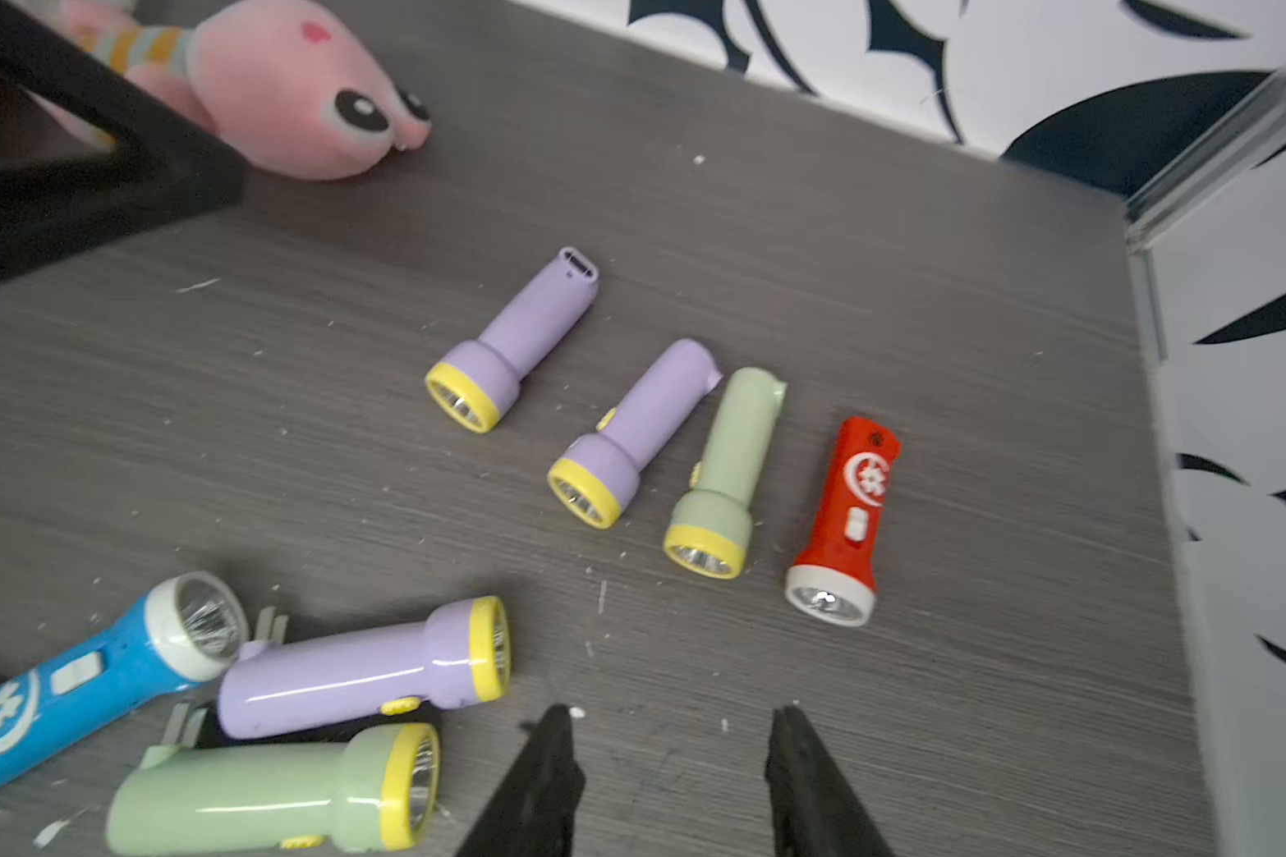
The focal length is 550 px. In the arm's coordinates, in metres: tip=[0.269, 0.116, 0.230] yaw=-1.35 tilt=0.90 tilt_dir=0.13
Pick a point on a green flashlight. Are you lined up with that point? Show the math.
Green flashlight: pixel (267, 790)
Spot straight below the gripper: (640, 704)
Error right in the picture ≈ -0.157 m
Error up in the picture ≈ -0.031 m
Picture right, in the arm's axes = (cos(yaw), sin(yaw)) = (cos(-1.35), sin(-1.35)) = (0.219, -0.976)
Picture up, in the arm's axes = (-sin(yaw), cos(yaw)) = (0.976, 0.219)
Move = error right × picture right + error up × picture up = -0.157 × (0.219, -0.976) + (-0.031) × (0.976, 0.219) = (-0.065, 0.146) m
Target = tip + move = (0.269, 0.116) + (-0.065, 0.146) = (0.204, 0.262) m
Distance to move = √((-0.065)² + 0.146²) = 0.160 m
Lined up (within 0.02 m)? 0.160 ≥ 0.02, so no
